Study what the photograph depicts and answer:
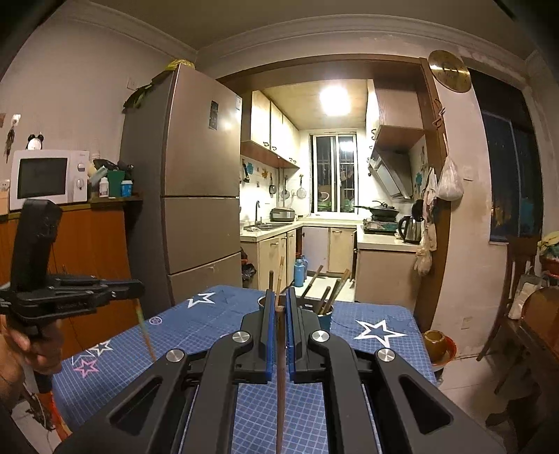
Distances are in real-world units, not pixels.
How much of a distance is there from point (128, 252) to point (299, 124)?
297.3cm

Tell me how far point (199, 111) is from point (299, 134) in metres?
2.693

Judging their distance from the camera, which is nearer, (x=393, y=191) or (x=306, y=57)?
(x=306, y=57)

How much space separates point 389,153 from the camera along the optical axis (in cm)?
180.2

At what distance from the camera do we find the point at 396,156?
1789 millimetres

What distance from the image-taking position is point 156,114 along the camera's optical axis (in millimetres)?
814

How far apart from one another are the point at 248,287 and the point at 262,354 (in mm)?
1792

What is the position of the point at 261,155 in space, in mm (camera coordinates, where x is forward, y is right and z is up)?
(2482, -213, 997)

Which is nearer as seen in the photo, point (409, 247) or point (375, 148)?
point (409, 247)

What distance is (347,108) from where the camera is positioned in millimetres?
2304

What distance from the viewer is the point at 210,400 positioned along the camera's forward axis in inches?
1.83

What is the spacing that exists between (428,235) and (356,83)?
1.648 meters

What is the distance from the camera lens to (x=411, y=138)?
139.9 centimetres

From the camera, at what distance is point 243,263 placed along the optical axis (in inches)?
68.59

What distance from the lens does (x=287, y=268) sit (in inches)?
98.45

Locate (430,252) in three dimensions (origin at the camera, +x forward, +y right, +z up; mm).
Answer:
(1125, 971, -94)

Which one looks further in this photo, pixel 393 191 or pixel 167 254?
pixel 393 191

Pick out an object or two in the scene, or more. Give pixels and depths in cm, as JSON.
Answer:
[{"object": "holder", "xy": [324, 316], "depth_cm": 37.1}, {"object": "table", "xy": [377, 331], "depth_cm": 50.5}]
